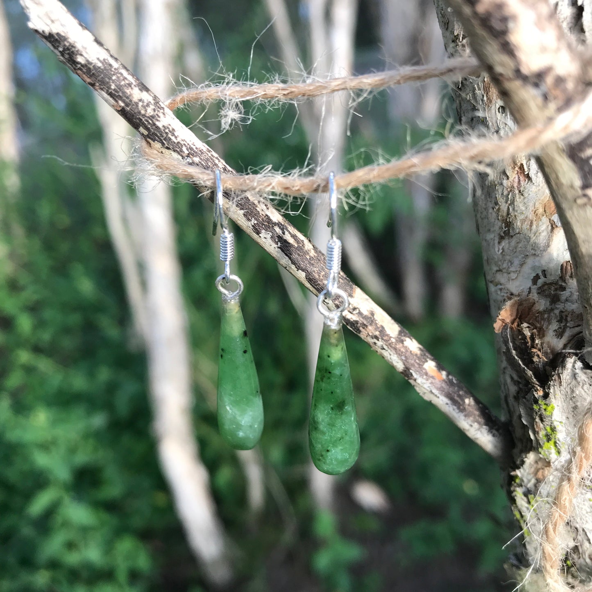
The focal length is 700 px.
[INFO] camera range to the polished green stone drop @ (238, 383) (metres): 0.111
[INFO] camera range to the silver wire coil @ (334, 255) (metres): 0.095
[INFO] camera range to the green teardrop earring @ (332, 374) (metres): 0.102
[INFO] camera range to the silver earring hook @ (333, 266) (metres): 0.096
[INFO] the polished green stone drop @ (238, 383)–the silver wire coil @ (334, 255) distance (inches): 1.1
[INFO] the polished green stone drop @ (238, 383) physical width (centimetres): 0.6
